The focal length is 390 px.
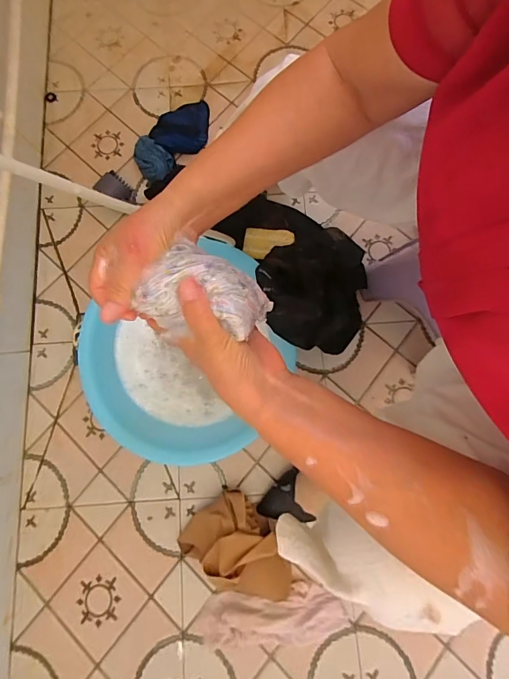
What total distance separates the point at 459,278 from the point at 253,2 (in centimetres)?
96.7

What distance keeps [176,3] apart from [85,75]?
0.960ft

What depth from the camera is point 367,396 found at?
834mm

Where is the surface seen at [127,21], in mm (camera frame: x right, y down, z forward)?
(-307, -770, 766)

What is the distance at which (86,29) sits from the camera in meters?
0.768

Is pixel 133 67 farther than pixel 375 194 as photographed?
Yes

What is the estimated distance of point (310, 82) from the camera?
0.298 m

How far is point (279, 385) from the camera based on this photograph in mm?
339

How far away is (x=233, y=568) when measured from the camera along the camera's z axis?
0.747 m

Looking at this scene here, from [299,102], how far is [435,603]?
400mm

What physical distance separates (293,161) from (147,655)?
0.855 metres

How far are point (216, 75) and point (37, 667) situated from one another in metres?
1.194

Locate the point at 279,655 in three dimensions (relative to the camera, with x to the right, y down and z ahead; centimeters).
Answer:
(3.8, 49.7, 82.0)

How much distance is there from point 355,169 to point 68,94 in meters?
0.755

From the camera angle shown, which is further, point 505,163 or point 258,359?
point 258,359

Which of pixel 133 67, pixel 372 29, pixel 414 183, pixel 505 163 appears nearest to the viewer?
pixel 505 163

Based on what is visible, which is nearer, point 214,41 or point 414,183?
point 414,183

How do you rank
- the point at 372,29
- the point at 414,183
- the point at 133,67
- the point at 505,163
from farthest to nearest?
1. the point at 133,67
2. the point at 414,183
3. the point at 372,29
4. the point at 505,163

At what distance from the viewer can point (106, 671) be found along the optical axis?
0.812 m

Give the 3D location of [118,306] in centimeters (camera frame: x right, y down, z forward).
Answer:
(-11.3, -3.2, 32.1)

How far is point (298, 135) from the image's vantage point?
31.6 centimetres

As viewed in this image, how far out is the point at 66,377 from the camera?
2.689 ft

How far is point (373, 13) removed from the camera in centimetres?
26.7
